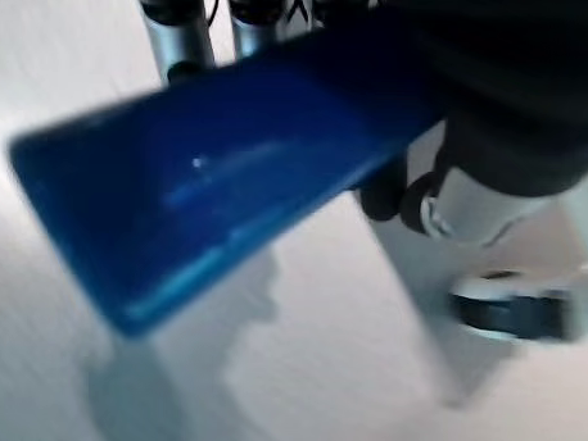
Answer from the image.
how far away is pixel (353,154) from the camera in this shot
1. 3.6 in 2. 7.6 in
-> 1. 3.6 in
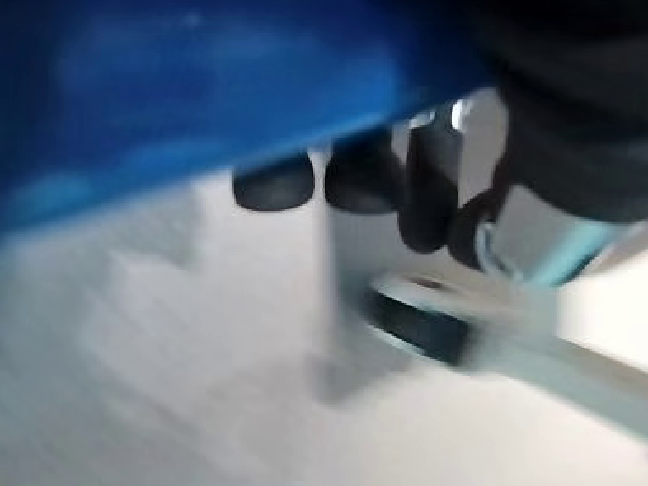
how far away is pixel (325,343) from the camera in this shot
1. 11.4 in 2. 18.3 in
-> 2. 18.3 in
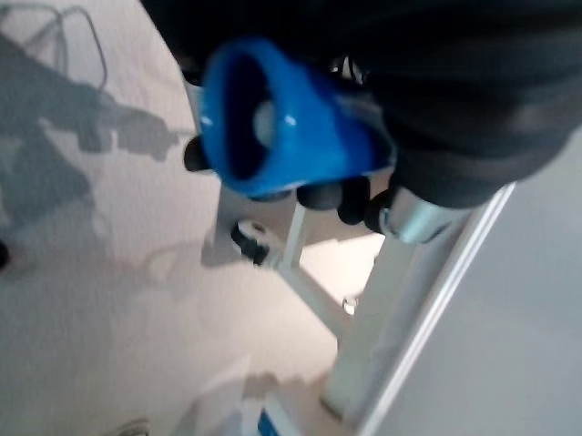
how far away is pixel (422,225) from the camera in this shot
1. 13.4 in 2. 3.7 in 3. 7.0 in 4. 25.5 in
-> 2. 3.7 in
